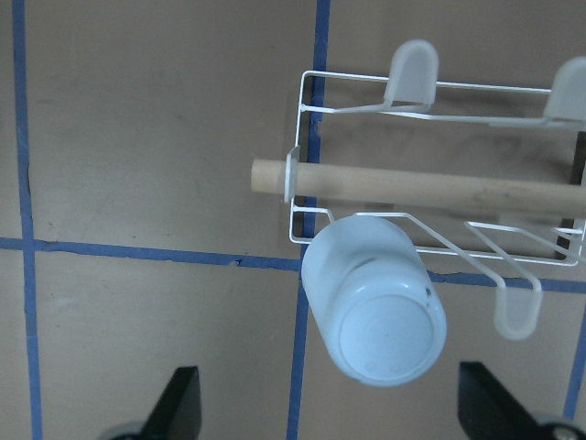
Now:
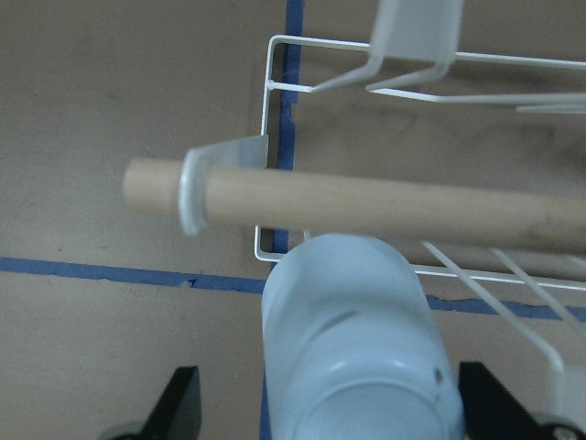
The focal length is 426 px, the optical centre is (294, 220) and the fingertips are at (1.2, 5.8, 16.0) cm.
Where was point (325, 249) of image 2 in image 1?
[351, 224]
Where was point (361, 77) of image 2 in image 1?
[378, 109]
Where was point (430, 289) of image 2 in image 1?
[428, 264]
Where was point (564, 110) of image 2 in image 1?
[526, 125]
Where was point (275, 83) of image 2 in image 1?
[306, 106]
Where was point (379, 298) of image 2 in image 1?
[390, 251]
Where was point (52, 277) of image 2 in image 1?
[127, 259]
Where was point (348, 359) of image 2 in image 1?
[372, 283]
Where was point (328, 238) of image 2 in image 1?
[353, 218]
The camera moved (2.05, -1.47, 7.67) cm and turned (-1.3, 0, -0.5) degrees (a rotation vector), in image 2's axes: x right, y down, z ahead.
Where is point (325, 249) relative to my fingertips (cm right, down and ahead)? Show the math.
In image 1: (351, 224)
Lens distortion: small
Without the rotation = (351, 224) rotated by (1.3, 0, 0.5) degrees = (351, 215)
Shift in y = 215 - 249 = -34 px
Pixels from centre = 215 - 220 = -5 px
Depth = (focal length · move down - pixels from centre · move ahead) / shift = (426 · (-1.47) - (-5) · 7.67) / (-34) = (-626.22 - (-38.35)) / (-34) = -587.87 / (-34) = 17.3 cm
Right of the camera = (x - centre x) · depth / focal length = (325 - 294) · 17.3 / 426 = 1.3 cm
Down from the camera = (y - centre y) · depth / focal length = (249 - 220) · 17.3 / 426 = 1.2 cm
From the fingertips = (right, down, depth) - fingertips = (1.3, 1.2, 17.3) - (1.2, 5.8, 16.0) = (0.1, -4.6, 1.3) cm
If I closed now, would that point be between the fingertips? no
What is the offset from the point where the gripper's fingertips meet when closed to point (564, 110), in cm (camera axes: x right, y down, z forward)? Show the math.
In image 1: (526, 125)
Lens distortion: small
Without the rotation = (526, 125) rotated by (1.3, 0, 0.5) degrees = (528, 117)
Shift in x = 528 - 564 = -36 px
Pixels from centre = 528 - 294 = 234 px
Depth = (focal length · move right - pixels from centre · move ahead) / shift = (426 · 2.05 - 234 · 7.67) / (-36) = (873.3 - 1794.78) / (-36) = -921.48 / (-36) = 25.6 cm
Right of the camera = (x - centre x) · depth / focal length = (564 - 294) · 25.6 / 426 = 16.2 cm
Down from the camera = (y - centre y) · depth / focal length = (110 - 220) · 25.6 / 426 = -6.6 cm
From the fingertips = (right, down, depth) - fingertips = (16.2, -6.6, 25.6) - (1.2, 5.8, 16.0) = (15.0, -12.4, 9.6) cm
If I closed now, would that point be between the fingertips? no
